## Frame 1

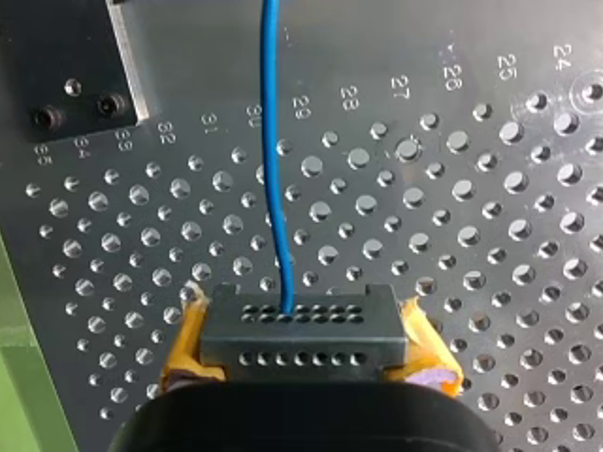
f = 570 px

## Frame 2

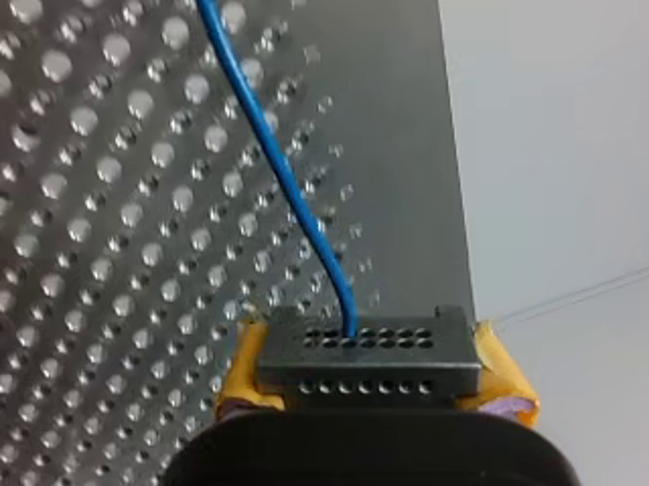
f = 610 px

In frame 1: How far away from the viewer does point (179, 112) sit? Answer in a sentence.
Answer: The depth at point (179, 112) is 24.2 centimetres.
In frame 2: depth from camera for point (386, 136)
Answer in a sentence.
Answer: The distance between the lens and point (386, 136) is 24.5 centimetres.
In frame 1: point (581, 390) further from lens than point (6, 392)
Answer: nope
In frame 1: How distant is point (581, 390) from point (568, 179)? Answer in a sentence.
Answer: A string stretched from point (568, 179) to point (581, 390) would measure 9.9 centimetres.
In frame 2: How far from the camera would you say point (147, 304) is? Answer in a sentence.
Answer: Point (147, 304) sits 26.3 centimetres from the camera.
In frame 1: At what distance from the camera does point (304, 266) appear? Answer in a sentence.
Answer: Point (304, 266) sits 25.4 centimetres from the camera.
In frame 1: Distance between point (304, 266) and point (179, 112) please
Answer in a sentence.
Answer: Point (179, 112) lies at a distance from point (304, 266) of about 8.6 centimetres.
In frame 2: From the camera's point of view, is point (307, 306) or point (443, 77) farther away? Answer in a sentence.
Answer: For point (443, 77) versus point (307, 306), the deeper object is point (307, 306).
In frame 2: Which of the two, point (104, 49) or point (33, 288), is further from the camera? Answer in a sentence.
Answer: Of point (104, 49) and point (33, 288), the more distant from the viewpoint is point (33, 288).
